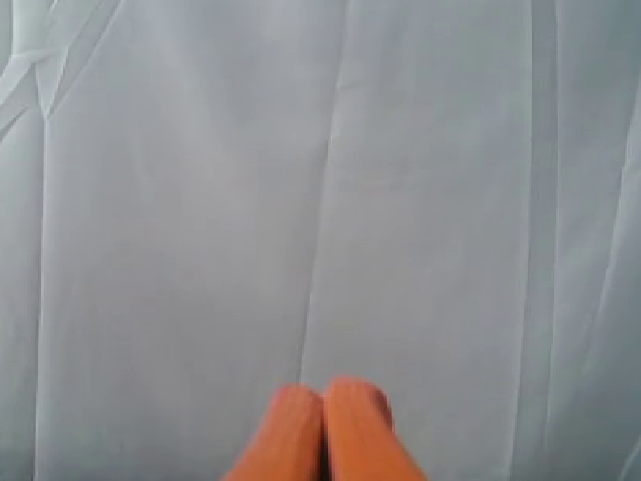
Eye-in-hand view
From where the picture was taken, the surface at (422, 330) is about 720 millimetres away.
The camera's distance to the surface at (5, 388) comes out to 748 millimetres.
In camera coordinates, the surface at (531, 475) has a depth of 753 millimetres.
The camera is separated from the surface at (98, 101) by 681 millimetres.
